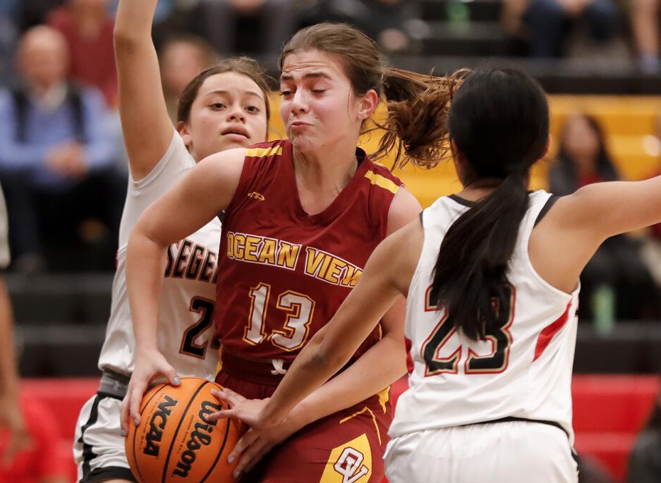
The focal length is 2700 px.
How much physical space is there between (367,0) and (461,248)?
15650 millimetres

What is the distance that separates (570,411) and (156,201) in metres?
1.52

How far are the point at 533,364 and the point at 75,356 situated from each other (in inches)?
387

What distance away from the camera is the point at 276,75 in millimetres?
17798

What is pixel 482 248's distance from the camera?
623cm

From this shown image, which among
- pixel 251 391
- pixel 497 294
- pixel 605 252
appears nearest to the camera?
pixel 497 294

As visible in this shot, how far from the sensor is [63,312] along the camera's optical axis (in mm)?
16861

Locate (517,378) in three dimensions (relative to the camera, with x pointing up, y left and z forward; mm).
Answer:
(-317, -431, 6236)

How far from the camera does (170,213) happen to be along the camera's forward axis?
7.38 metres

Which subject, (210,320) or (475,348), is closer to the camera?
(475,348)

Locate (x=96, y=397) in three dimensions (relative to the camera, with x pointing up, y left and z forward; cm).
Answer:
(-46, 70, 805)

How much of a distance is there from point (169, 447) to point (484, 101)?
1295 mm

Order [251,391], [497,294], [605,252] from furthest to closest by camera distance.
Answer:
1. [605,252]
2. [251,391]
3. [497,294]

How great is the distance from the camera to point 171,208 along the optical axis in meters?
7.37

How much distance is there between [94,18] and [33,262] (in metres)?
2.88

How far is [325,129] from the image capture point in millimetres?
7335

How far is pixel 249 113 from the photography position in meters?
8.32

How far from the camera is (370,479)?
7.31m

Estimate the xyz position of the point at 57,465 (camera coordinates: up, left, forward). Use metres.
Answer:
(-1.10, 1.34, 13.34)

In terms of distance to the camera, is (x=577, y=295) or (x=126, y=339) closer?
(x=577, y=295)

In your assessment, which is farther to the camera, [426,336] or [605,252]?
[605,252]

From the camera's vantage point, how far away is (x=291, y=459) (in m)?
7.11

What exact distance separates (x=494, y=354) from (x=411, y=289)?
1.09 ft
